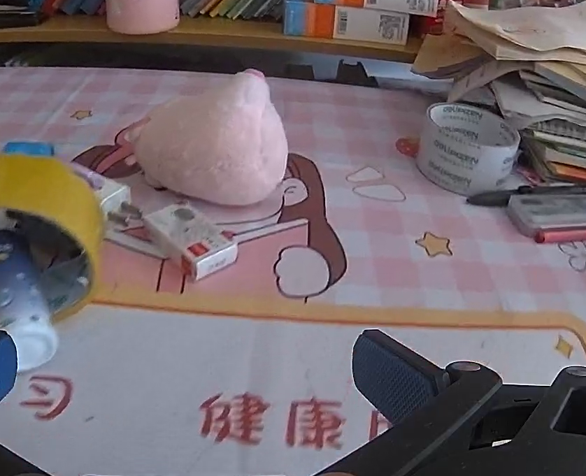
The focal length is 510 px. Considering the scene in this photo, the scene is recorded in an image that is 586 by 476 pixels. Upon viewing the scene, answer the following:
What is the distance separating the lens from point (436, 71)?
0.508 meters

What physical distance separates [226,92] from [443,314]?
18.6 cm

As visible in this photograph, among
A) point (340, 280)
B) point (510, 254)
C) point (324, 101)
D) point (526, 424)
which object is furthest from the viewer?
point (324, 101)

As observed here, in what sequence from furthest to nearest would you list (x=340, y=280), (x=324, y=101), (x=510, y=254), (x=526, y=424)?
1. (x=324, y=101)
2. (x=510, y=254)
3. (x=340, y=280)
4. (x=526, y=424)

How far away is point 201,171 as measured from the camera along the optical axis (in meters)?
0.316

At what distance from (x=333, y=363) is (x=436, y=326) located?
0.066 metres

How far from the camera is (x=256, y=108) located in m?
0.313

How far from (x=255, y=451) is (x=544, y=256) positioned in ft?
0.810

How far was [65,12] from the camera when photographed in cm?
58.8

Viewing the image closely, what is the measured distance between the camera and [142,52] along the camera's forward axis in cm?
61.9

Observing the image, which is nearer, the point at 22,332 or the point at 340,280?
the point at 22,332

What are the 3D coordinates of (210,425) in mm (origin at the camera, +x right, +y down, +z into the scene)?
(-33, 82, 216)

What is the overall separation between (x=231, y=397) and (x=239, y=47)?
0.498 meters

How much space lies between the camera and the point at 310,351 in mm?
257

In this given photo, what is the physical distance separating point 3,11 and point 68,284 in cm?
51.4

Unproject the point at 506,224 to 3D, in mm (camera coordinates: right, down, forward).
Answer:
(161, -8, 369)

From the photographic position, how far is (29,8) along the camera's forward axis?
0.561m

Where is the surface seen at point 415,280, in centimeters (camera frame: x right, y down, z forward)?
(7.4, 2.6, 30.8)

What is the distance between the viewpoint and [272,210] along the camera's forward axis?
1.149 ft

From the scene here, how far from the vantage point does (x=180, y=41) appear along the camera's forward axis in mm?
556

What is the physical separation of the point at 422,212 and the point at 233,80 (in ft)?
0.529

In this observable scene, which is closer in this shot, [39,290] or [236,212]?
[39,290]

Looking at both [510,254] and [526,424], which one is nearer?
[526,424]
